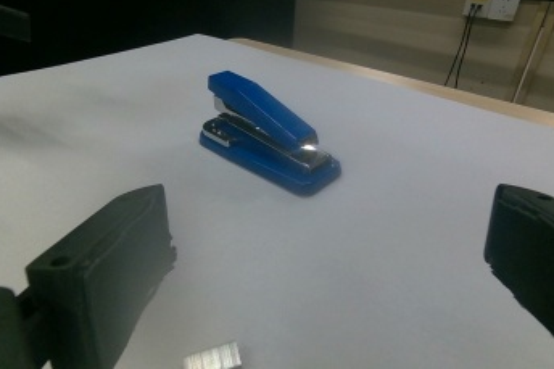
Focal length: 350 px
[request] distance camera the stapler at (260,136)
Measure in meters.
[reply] 0.288 meters
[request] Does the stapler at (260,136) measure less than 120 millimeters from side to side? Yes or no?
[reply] yes
